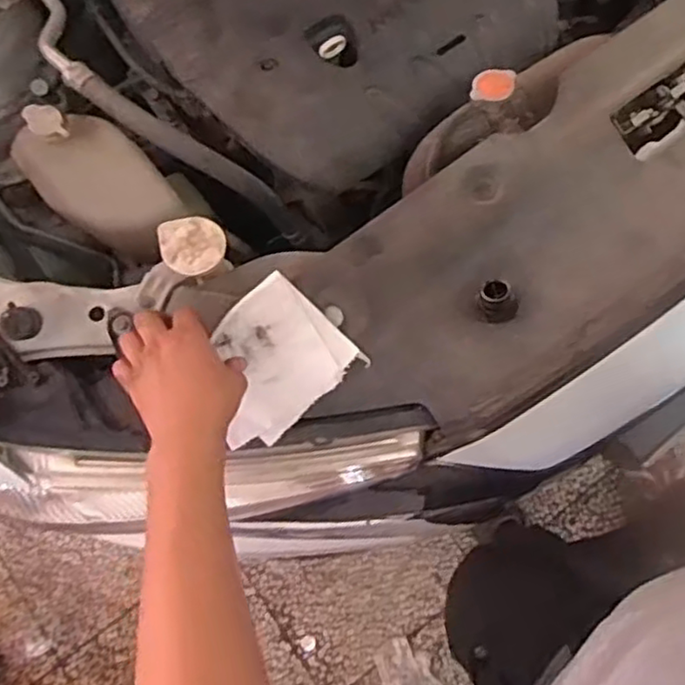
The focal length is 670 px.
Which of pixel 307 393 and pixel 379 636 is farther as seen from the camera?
pixel 379 636

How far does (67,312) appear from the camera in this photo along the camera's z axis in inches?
25.81

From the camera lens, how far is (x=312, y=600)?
1425mm

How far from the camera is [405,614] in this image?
140.8cm

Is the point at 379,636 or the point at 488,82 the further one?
the point at 379,636

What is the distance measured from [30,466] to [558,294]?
494 mm

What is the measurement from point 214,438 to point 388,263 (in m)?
0.234

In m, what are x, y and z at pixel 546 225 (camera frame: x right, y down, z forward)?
(0.205, -0.118, 0.634)

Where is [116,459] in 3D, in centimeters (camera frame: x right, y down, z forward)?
(-19.8, 9.9, 65.2)

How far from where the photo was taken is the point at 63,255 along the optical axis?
0.857m

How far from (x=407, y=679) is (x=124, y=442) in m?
0.984

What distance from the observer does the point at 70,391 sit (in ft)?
2.120

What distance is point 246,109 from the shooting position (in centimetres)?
70.4

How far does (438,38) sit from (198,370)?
17.91 inches

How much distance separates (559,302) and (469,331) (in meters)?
0.091

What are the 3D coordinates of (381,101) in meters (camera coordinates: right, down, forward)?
(0.048, -0.279, 0.737)

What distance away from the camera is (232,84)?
2.309ft

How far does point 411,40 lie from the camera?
2.322 feet

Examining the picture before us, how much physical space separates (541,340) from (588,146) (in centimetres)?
20.6

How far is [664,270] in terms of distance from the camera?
1.964 ft
